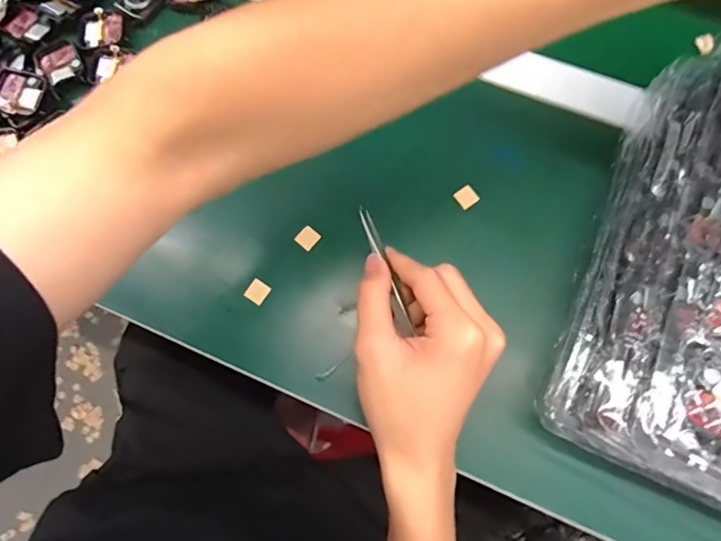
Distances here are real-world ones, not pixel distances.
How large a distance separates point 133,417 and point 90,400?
0.70m

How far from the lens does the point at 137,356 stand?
0.55 metres

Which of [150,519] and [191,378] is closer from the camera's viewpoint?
[150,519]

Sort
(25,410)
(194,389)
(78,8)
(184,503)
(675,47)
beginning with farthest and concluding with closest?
(194,389)
(184,503)
(78,8)
(675,47)
(25,410)

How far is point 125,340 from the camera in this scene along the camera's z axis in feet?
1.81

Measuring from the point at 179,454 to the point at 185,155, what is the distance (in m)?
0.39

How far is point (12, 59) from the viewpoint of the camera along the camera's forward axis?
1.352 ft

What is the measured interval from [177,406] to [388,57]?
0.45 m

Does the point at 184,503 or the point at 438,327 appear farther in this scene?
the point at 184,503

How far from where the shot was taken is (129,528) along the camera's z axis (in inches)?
17.32

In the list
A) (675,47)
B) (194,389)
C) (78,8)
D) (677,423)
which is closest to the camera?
(677,423)

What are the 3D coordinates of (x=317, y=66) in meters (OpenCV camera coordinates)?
(-0.017, -0.084, 0.196)

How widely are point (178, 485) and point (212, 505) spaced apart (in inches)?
1.56

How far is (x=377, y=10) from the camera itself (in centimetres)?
19.2

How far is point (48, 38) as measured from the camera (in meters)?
0.42

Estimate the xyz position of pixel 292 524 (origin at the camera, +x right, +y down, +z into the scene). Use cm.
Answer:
(-6.9, 25.8, 48.3)

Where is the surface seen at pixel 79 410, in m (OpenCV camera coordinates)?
(-0.638, 0.319, 1.081)

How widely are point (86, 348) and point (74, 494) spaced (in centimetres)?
74.2

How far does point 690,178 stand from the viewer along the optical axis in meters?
0.31

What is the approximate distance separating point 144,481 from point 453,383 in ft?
1.18

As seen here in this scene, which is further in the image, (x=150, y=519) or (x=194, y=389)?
(x=194, y=389)

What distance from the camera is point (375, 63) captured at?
0.20m

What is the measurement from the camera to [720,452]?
230 mm
